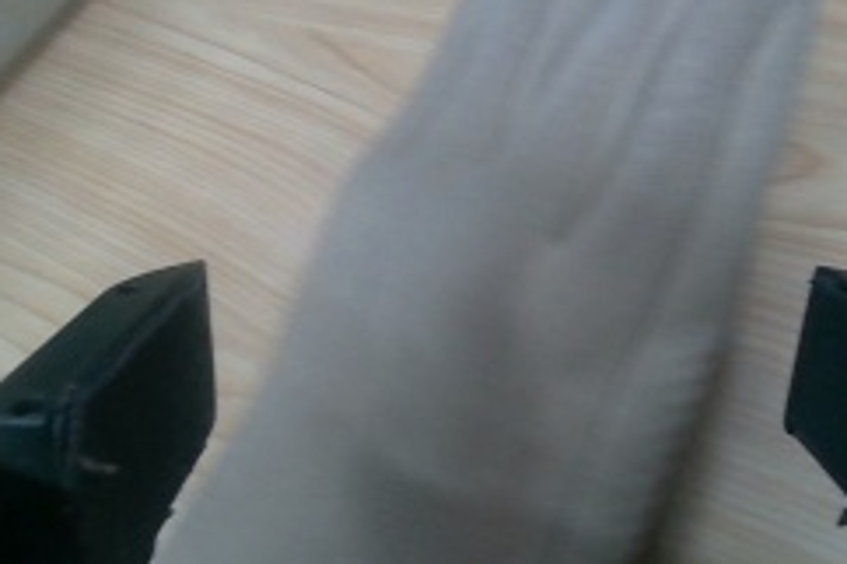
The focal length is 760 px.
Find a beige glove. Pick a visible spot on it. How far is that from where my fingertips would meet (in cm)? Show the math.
Where the fingertips would meet: pixel (486, 320), depth ≈ 11.2 cm
Beige glove: pixel (418, 516), depth ≈ 13.2 cm
Forward = object depth - fingertip depth = 13.2 - 11.2 = 2.0 cm
Right of the fingertips ≈ -1.0 cm
Down from the fingertips ≈ 3.5 cm
Total distance = sqrt(forward^2 + right^2 + down^2) = sqrt(2.0^2 + (-1.0)^2 + 3.5^2) = 4.2 cm
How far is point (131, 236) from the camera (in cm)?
20.0
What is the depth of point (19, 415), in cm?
6.5
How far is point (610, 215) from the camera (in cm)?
15.6
